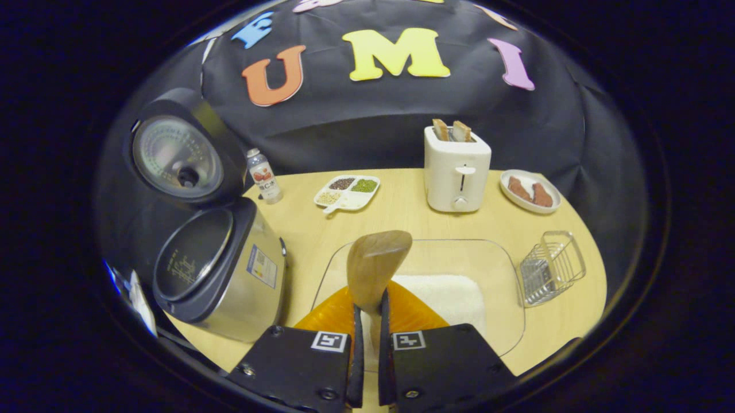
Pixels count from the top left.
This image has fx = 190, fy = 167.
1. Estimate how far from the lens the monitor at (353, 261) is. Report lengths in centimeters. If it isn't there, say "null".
null
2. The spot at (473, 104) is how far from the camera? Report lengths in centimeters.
48.2 centimetres.
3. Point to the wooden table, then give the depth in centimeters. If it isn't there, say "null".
(402, 215), 41.1 centimetres
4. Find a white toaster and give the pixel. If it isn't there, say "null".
(456, 166)
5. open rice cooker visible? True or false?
True.
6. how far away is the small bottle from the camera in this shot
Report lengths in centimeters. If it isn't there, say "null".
45.3 centimetres.
